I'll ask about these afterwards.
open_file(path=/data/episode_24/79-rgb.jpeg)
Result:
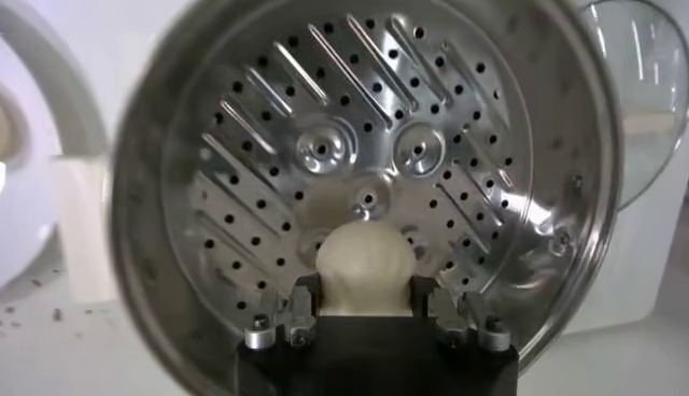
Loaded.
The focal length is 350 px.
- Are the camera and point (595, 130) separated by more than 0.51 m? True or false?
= False.
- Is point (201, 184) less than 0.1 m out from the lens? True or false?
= False.
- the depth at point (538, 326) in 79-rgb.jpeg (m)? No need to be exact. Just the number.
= 0.26
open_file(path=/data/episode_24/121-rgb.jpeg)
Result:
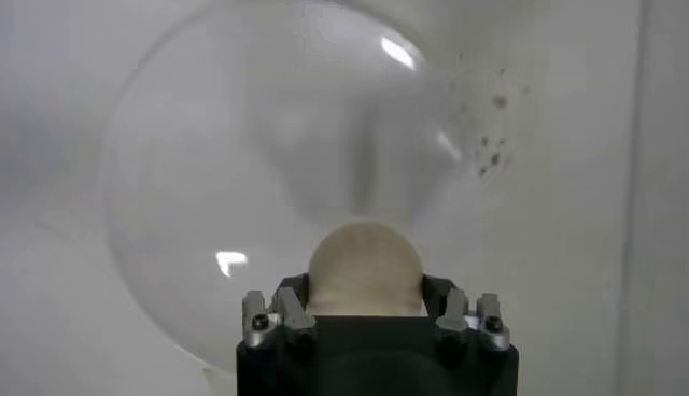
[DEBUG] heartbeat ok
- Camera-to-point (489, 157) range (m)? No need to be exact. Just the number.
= 0.34
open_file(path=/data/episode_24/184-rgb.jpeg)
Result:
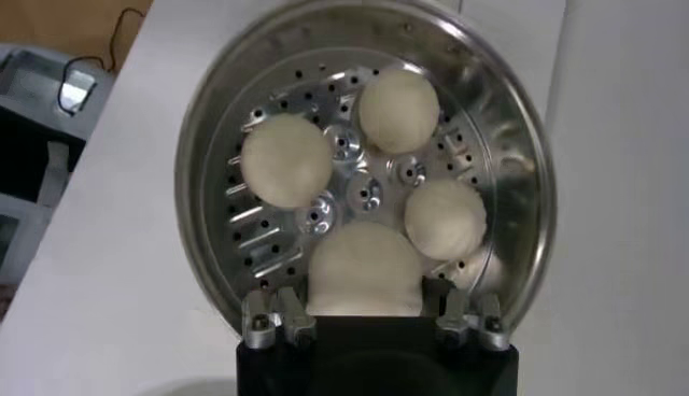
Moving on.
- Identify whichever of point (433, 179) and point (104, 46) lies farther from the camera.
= point (104, 46)
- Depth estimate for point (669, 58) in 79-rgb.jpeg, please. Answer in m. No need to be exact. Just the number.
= 0.46
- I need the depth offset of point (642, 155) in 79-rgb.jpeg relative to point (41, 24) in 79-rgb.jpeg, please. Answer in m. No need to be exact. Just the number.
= 0.19
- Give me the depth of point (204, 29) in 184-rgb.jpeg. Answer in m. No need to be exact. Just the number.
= 0.46
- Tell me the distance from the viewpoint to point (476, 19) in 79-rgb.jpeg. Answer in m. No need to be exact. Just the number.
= 0.24
